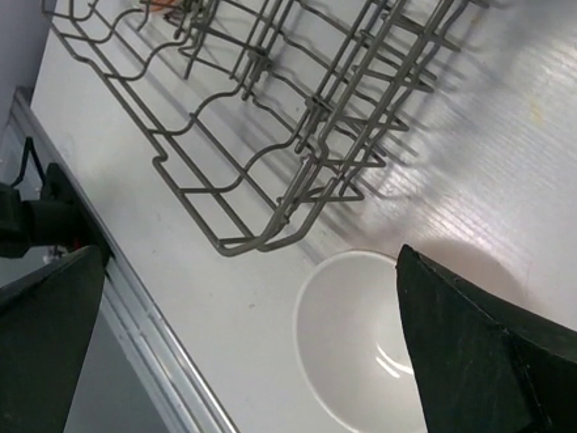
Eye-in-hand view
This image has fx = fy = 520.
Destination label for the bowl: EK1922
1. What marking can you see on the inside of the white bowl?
Bright streaks of reflected light
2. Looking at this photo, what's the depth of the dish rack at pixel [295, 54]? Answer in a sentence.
From where the picture was taken, the dish rack at pixel [295, 54] is about 16.5 inches away.
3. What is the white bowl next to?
The white bowl is next to the grey wire rack.
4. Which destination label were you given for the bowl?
EK1922
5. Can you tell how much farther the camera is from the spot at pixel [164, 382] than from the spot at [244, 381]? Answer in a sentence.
Relative to the spot at [244, 381], the spot at pixel [164, 382] is further back by 3.4 inches.
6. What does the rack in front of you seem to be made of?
Metal wire
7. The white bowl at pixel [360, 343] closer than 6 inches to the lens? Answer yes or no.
no
